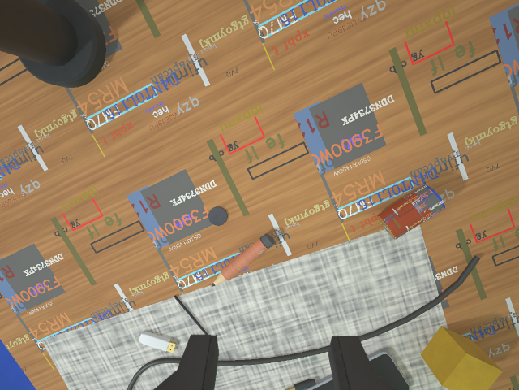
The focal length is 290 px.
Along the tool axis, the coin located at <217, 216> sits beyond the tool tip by 215 mm.
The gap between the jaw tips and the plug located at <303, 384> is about 333 mm.
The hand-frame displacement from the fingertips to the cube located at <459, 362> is 217 mm to the right, 217 mm down and 112 mm forward.
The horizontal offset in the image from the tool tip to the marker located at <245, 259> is 24 mm to the left.
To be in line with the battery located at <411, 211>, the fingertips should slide 155 mm to the right.
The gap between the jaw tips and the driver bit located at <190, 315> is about 291 mm.
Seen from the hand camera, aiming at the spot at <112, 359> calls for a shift down.
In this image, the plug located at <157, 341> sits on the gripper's left.
